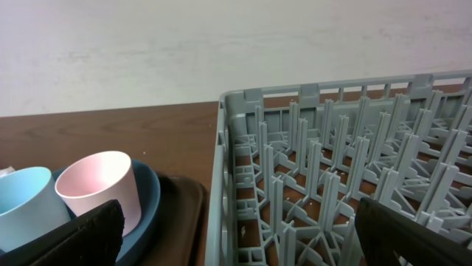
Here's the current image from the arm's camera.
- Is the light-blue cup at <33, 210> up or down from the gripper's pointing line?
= down
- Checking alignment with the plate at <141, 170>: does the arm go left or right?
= left
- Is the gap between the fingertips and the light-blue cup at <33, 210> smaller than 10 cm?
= No
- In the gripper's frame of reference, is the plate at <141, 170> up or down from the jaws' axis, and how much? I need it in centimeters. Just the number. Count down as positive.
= 10.8
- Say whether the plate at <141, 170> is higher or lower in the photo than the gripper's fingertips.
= Higher
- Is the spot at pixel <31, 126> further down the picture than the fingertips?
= No
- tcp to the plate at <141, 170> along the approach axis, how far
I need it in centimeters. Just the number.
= 19.6
